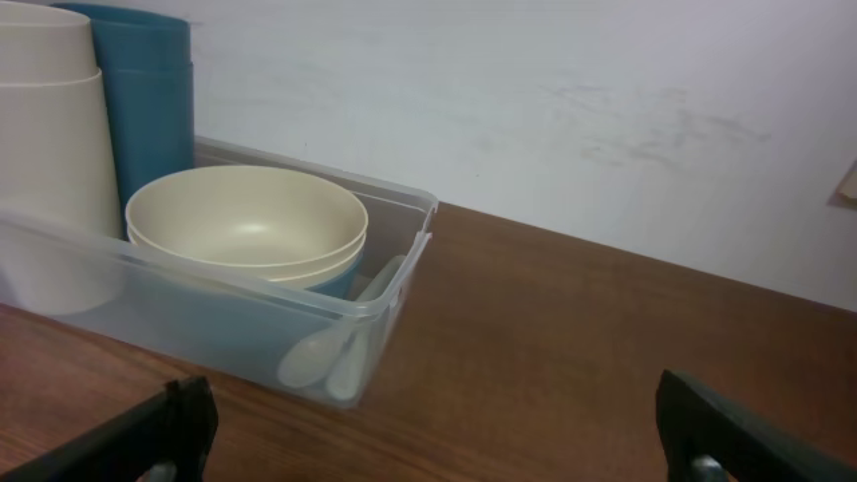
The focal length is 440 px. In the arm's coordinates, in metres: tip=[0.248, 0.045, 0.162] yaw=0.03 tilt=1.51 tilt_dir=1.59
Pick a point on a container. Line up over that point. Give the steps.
Container: at (228, 326)
Where the gripper would land: below the picture
Offset right in the picture ≈ -0.105 m
Offset up in the picture ≈ 0.143 m
Picture right, in the arm's axes = (cos(yaw), sin(yaw)) = (cos(0.03), sin(0.03)) = (1.000, 0.030)
Picture up, in the arm's axes = (-sin(yaw), cos(yaw)) = (-0.030, 1.000)
Move = offset right × picture right + offset up × picture up = -0.105 × (1.000, 0.030) + 0.143 × (-0.030, 1.000) = (-0.109, 0.140) m
Target = tip + move = (0.248, 0.045) + (-0.109, 0.140) = (0.139, 0.185) m
Length of the move = √((-0.109)² + 0.140²) = 0.177 m
Lined up to begin with (within 0.02 m)? 0.177 ≥ 0.02, so no
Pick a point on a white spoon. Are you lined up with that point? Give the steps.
White spoon: at (308, 362)
Where the gripper would land: below the picture
Offset right in the picture ≈ -0.053 m
Offset up in the picture ≈ 0.136 m
Picture right, in the arm's axes = (cos(yaw), sin(yaw)) = (cos(0.03), sin(0.03)) = (1.000, 0.030)
Picture up, in the arm's axes = (-sin(yaw), cos(yaw)) = (-0.030, 1.000)
Move = offset right × picture right + offset up × picture up = -0.053 × (1.000, 0.030) + 0.136 × (-0.030, 1.000) = (-0.057, 0.134) m
Target = tip + move = (0.248, 0.045) + (-0.057, 0.134) = (0.191, 0.179) m
Length of the move = √((-0.057)² + 0.134²) = 0.146 m
Lined up (within 0.02 m)? 0.146 ≥ 0.02, so no
